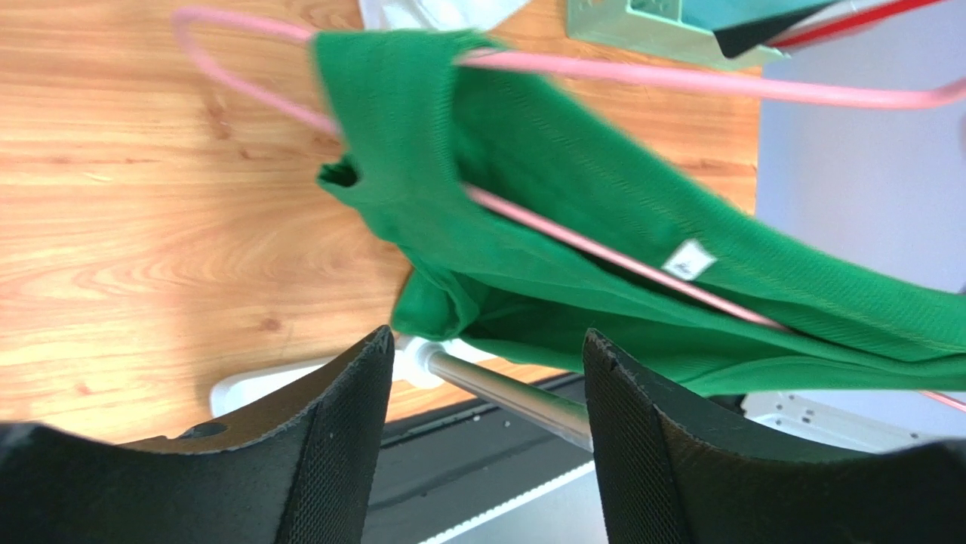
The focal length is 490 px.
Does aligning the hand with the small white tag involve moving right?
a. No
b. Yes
b
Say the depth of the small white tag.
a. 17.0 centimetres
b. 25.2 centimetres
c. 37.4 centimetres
a
